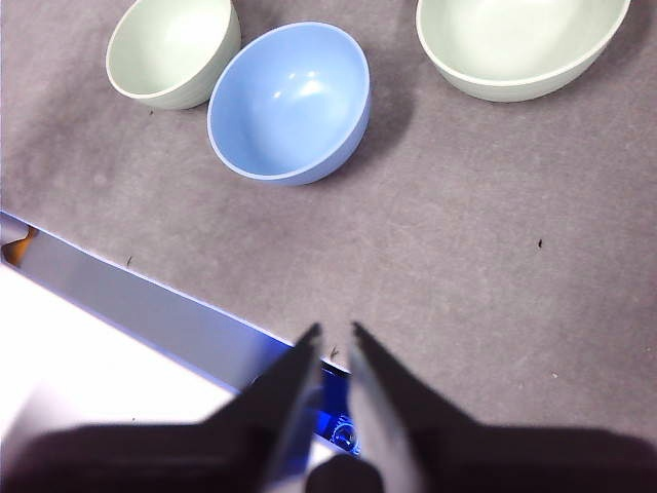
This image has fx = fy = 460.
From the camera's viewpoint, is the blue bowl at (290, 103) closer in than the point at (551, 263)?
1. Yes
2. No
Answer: 2. No
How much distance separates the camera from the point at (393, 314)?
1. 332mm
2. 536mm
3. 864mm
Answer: 1. 332mm
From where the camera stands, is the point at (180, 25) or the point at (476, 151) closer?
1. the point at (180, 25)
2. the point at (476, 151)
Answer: 2. the point at (476, 151)
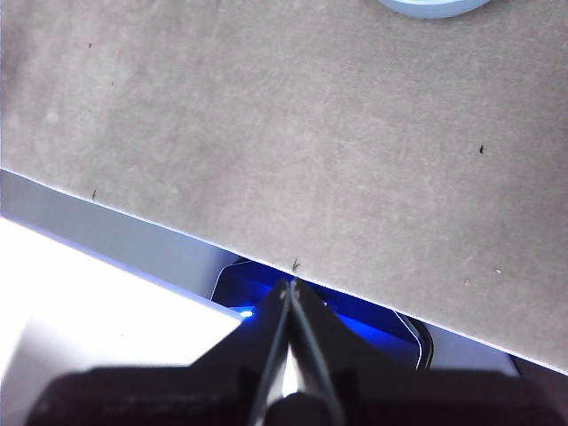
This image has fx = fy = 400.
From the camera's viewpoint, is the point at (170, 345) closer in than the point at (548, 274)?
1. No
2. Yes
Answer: 1. No
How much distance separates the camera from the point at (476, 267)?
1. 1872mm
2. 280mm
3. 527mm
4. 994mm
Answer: 2. 280mm
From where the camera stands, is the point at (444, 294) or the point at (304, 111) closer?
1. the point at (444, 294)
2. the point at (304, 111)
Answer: 1. the point at (444, 294)
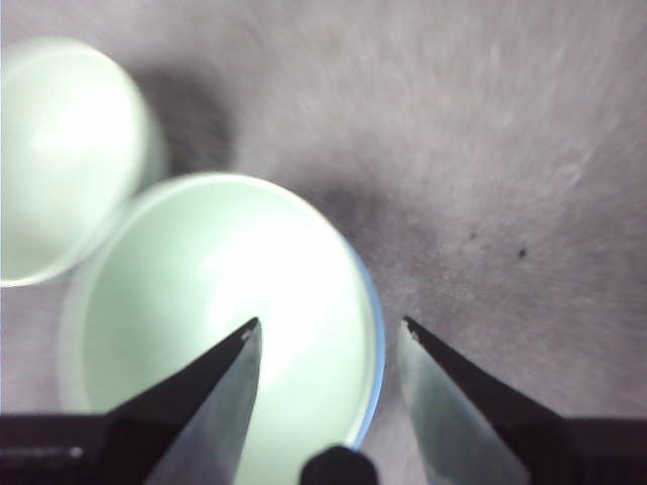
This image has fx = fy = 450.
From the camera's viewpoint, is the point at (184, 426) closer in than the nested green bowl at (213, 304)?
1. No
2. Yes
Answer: 2. Yes
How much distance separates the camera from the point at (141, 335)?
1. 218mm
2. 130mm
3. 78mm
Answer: 1. 218mm
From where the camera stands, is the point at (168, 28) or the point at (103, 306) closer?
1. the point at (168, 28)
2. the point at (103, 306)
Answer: 2. the point at (103, 306)
